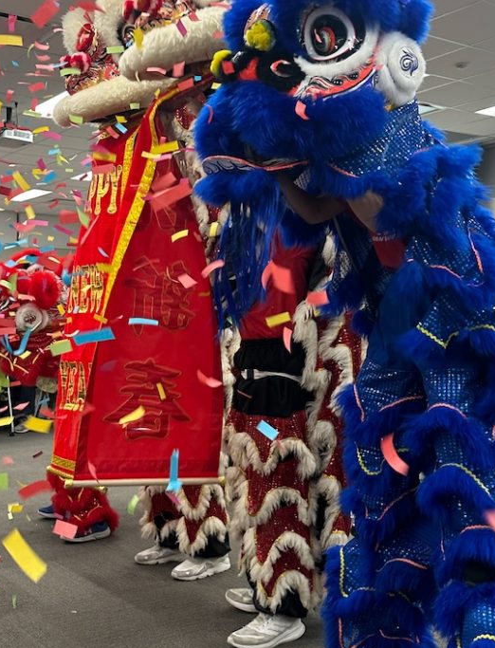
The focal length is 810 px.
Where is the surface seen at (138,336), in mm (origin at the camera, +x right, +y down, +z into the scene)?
(-304, 34, 2276)

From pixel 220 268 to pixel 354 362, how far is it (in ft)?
1.33

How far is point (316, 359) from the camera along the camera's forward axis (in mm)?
2045

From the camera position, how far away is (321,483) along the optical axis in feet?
6.80

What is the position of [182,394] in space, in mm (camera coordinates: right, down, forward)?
(-181, 194, 2269)

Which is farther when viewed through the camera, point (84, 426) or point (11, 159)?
point (11, 159)

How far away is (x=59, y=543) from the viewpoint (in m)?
3.18

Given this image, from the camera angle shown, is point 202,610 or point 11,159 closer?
point 202,610

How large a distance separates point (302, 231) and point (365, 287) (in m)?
0.16

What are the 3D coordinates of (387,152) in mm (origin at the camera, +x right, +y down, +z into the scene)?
(229, -281, 1322)

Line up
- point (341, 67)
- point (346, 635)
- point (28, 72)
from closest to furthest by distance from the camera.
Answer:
point (341, 67), point (346, 635), point (28, 72)

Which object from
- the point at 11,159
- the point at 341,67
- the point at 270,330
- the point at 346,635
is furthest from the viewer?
the point at 11,159

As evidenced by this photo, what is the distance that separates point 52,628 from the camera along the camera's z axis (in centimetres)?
224

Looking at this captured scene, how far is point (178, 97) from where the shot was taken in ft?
7.20

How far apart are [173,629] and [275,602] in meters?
0.34

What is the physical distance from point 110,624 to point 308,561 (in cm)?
62

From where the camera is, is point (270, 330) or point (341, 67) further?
point (270, 330)

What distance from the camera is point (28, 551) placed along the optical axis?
2882 mm

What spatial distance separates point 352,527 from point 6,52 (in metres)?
5.33

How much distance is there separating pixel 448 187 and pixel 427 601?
79cm

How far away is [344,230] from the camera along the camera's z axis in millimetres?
1504

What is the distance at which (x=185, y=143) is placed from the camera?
90.1 inches

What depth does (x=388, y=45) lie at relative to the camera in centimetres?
132
